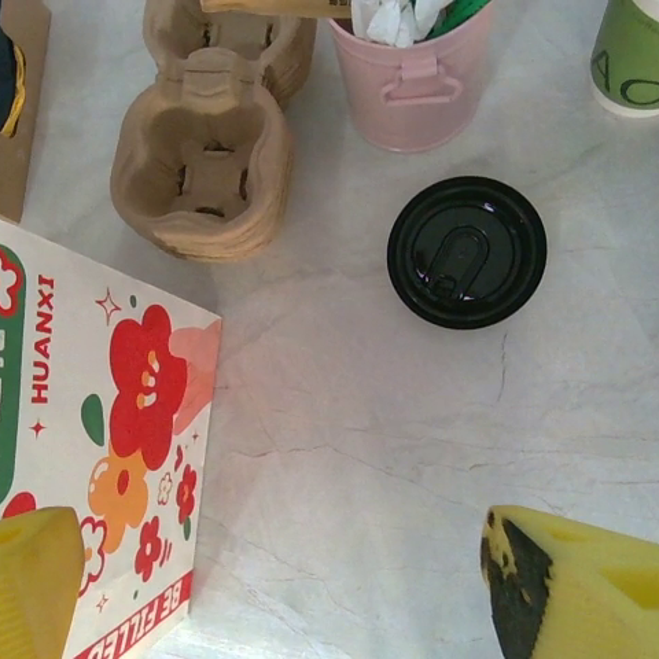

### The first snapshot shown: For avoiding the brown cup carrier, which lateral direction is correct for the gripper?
right

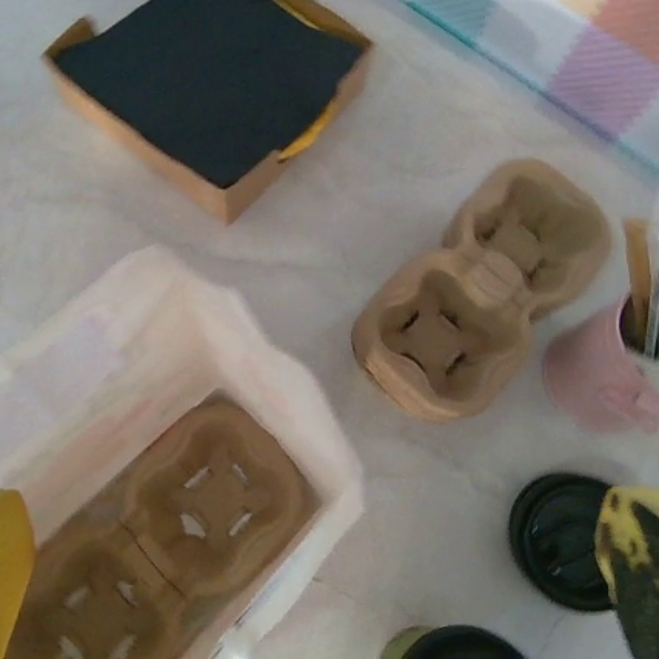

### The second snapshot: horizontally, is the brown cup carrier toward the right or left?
right

